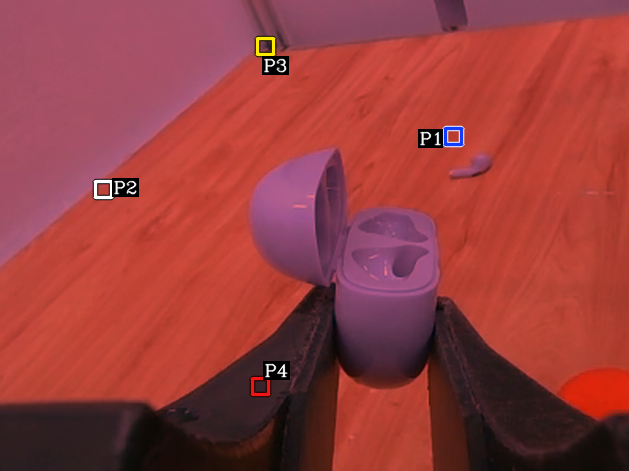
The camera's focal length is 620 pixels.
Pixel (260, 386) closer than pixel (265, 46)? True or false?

True.

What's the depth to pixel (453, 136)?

About 0.52 metres.

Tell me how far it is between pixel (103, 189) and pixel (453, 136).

About 0.39 metres.

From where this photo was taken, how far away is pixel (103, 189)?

About 0.70 metres.

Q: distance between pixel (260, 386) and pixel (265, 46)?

About 0.92 metres.

